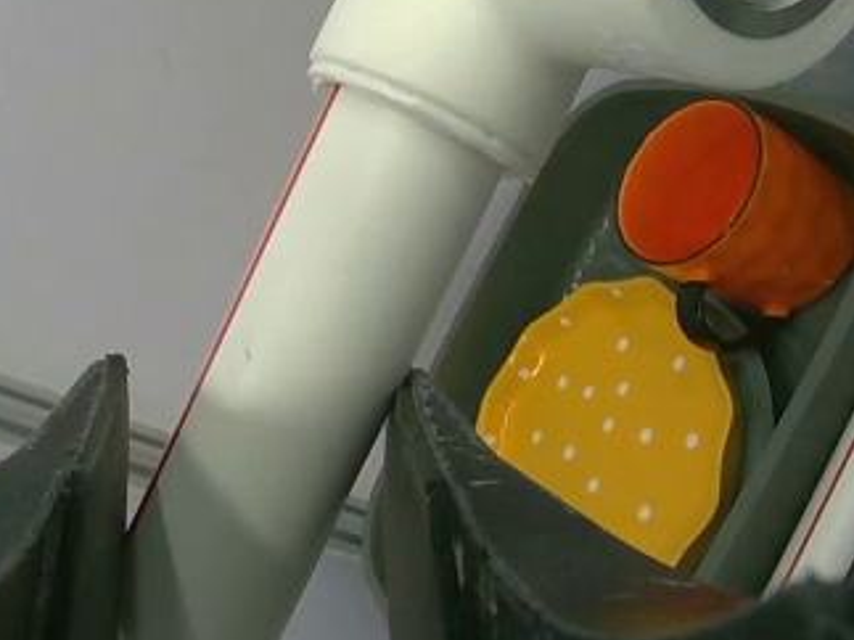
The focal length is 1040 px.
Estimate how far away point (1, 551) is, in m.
0.083
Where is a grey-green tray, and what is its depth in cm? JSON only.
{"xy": [561, 244], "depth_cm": 64.9}
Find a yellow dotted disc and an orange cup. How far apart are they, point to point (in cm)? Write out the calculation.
Yellow dotted disc: at (609, 405), depth ≈ 56.8 cm
Orange cup: at (731, 207), depth ≈ 47.8 cm
Offset in the image plane ≈ 10.8 cm
Depth offset = 56.8 − 47.8 = 9.0 cm
Distance = √(offset in the image plane² + depth offset²) = √(10.8² + 9.0²) = 14.1 cm
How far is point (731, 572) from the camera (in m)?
0.450
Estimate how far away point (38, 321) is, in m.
0.645
